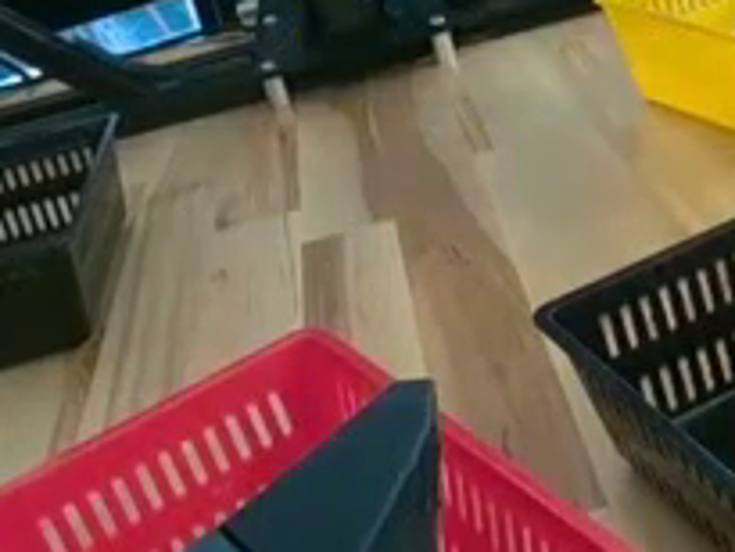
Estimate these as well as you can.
I want the one farther from the camera, the surface at (285,396) or the surface at (385,442). Answer: the surface at (285,396)
Along the viewing direction, how far away is the surface at (285,84)? Answer: 29.7 in
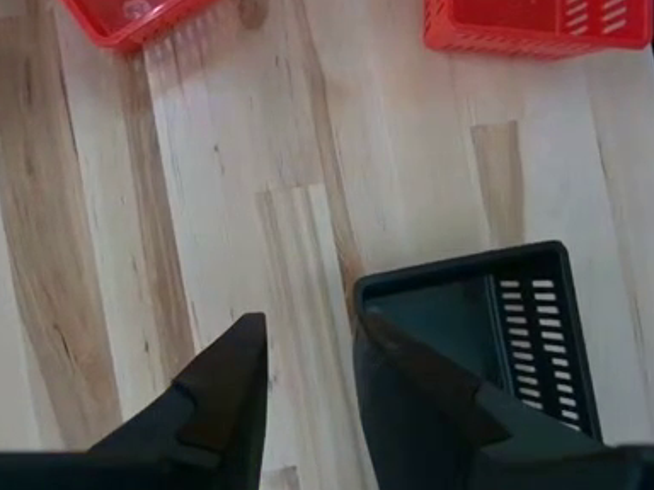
I want the one farther from the camera, the surface at (441,26) or the surface at (636,176). Answer: the surface at (636,176)
Along the viewing direction, how far away is the surface at (104,68)? Answer: 11.4 in
